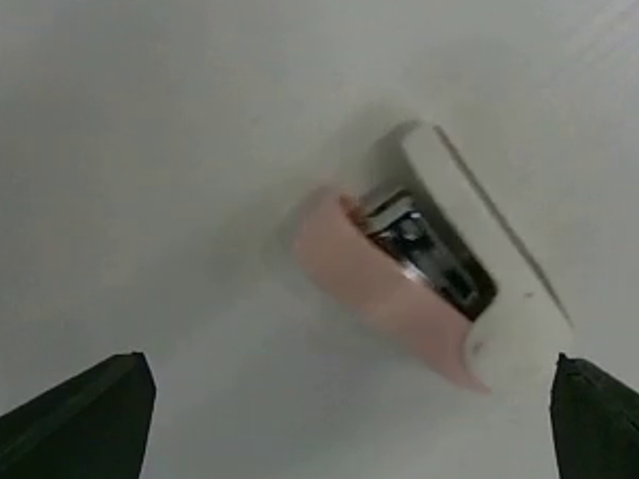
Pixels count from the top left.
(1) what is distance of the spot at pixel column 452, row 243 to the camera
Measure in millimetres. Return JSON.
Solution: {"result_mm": 185}
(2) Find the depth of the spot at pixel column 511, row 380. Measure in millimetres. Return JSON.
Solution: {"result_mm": 193}
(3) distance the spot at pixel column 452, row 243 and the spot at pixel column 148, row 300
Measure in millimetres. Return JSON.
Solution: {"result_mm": 76}
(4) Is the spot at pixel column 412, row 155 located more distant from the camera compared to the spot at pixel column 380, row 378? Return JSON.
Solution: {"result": false}
